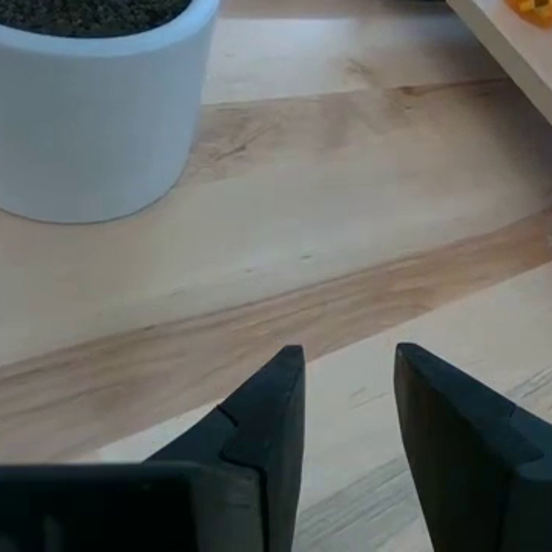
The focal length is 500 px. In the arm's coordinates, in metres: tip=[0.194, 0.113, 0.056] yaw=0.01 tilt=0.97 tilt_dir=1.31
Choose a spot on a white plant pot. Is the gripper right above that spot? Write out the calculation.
White plant pot: at (62, 114)
Spot straight below the gripper: (263, 441)
Offset right in the image ≈ -0.075 m
Offset up in the image ≈ 0.067 m
Image right, in the arm's axes = (cos(yaw), sin(yaw)) = (cos(0.01), sin(0.01)) = (1.000, 0.010)
Image up, in the arm's axes = (-sin(yaw), cos(yaw)) = (-0.010, 1.000)
Move = offset right * image right + offset up * image up = -0.075 * (1.000, 0.010) + 0.067 * (-0.010, 1.000) = (-0.076, 0.066) m
Goal = tip + move = (0.194, 0.113) + (-0.076, 0.066) = (0.118, 0.179) m
Distance to move = sqrt((-0.076)^2 + 0.066^2) = 0.101 m
Lined up (within 0.02 m)? 0.101 >= 0.02, so no
